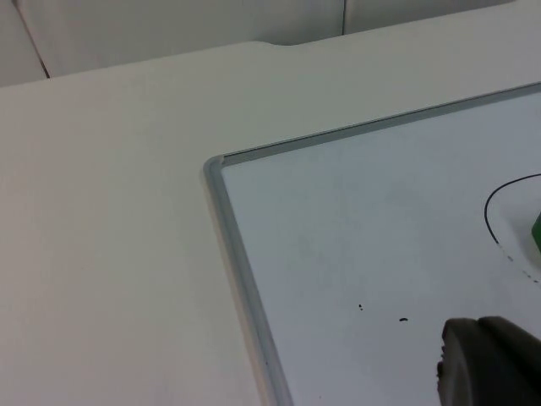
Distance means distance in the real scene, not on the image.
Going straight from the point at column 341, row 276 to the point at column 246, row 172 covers 0.151 m.
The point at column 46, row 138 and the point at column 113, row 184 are 0.111 m apart.
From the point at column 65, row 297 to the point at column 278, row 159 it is 0.239 m.
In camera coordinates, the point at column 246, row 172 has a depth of 0.522 m.
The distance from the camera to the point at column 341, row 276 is 0.440 m.
